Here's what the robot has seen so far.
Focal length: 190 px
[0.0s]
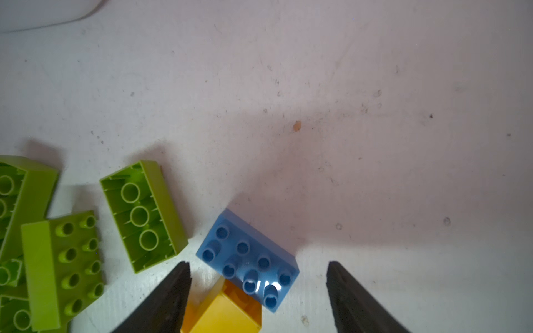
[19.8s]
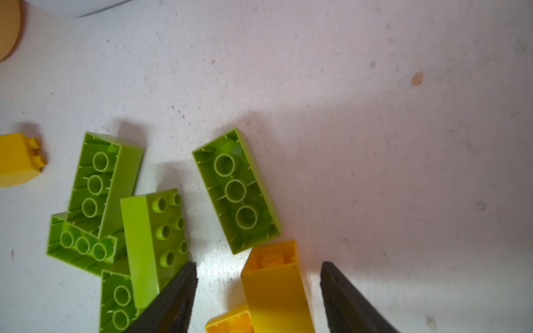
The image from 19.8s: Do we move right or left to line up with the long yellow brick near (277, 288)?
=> right
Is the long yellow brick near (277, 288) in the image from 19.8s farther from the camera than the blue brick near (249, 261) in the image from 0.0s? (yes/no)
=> No.
